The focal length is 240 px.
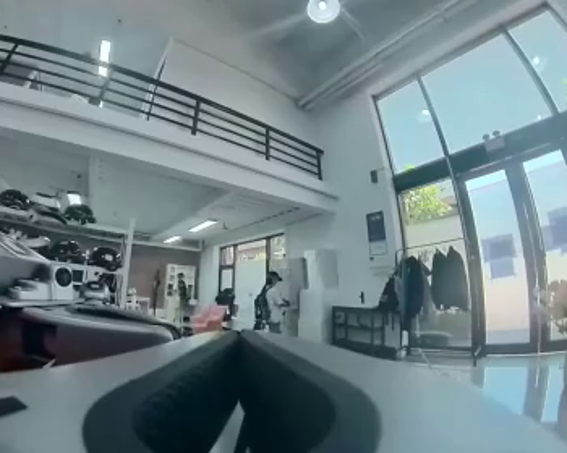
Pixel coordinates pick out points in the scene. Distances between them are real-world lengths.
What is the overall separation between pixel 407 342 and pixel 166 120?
4.69 m

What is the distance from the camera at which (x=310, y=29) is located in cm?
407.3

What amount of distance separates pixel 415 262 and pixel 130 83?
494.8cm

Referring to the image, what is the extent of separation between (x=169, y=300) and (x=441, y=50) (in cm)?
909.4

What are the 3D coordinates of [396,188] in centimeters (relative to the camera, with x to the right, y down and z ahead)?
(194.0, -62.4, 406.5)

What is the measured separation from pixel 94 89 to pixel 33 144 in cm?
132.6

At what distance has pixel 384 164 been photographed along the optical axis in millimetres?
4007

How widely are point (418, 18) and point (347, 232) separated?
3.85 m

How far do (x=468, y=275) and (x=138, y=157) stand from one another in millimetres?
4505

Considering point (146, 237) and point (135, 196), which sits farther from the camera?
point (146, 237)

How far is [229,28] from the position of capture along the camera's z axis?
12.633ft

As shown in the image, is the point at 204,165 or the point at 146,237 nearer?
the point at 204,165

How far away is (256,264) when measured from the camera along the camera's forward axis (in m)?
6.35

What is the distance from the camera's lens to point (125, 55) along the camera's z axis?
3.86 m

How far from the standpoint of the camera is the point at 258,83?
4337 millimetres

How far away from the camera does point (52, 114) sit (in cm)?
175.9

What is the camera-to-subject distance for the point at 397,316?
330.3cm

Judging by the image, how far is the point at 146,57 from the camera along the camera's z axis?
3.92 metres

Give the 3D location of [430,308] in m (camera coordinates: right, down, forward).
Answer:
(2.072, 1.159, 3.219)

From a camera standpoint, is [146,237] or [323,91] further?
[146,237]

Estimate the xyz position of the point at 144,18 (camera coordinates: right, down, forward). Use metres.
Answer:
(-2.656, -4.184, 3.409)
